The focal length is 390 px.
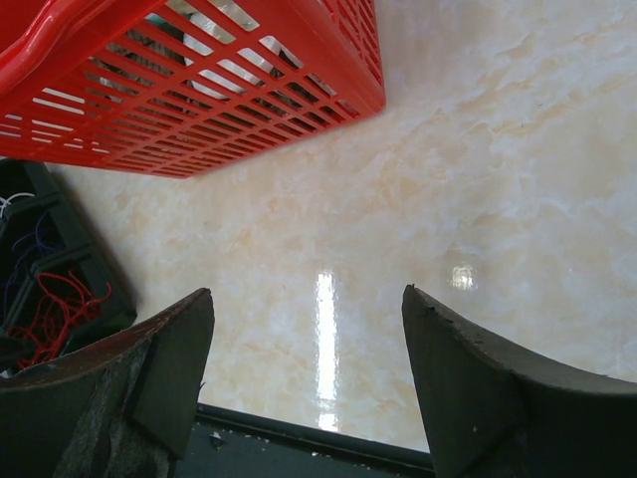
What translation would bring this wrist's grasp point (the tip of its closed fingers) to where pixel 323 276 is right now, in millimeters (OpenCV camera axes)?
(9, 11, 206)

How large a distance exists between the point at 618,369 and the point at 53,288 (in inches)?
23.03

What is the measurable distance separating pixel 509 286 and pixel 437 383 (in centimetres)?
19.7

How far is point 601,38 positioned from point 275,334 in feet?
1.133

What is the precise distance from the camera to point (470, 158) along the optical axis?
0.298 meters

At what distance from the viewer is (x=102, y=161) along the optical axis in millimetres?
343

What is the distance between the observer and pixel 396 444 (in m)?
0.307

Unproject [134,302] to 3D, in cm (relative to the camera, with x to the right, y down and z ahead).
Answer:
(-23.4, 7.6, 49.4)

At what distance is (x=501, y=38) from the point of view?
11.56 inches

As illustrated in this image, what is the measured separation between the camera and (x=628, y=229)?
0.801ft

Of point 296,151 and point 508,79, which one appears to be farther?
point 296,151

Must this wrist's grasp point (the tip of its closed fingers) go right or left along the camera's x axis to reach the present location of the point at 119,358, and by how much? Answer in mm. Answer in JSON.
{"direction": "left", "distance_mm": 37}

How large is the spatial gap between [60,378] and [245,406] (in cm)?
35.5

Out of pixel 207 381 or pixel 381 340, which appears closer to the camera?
pixel 381 340

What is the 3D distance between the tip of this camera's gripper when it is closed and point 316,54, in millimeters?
151

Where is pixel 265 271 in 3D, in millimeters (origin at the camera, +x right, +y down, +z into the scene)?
(-53, 29, 391)

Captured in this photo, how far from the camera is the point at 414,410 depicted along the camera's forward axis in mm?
302

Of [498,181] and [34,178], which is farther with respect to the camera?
[34,178]

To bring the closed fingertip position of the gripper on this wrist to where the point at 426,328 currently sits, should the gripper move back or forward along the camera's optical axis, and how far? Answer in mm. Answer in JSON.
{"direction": "back", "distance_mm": 31}

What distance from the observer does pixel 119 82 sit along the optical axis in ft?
0.730

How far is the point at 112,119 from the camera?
26.7 centimetres

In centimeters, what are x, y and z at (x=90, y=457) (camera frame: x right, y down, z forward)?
(-3.9, 3.7, 6.6)

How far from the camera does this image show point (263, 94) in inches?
10.35

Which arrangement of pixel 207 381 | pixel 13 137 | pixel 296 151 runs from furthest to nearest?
pixel 207 381
pixel 296 151
pixel 13 137

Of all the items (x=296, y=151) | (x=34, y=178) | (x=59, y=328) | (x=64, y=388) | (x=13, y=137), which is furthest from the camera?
(x=34, y=178)

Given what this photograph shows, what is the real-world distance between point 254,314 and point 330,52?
256 millimetres
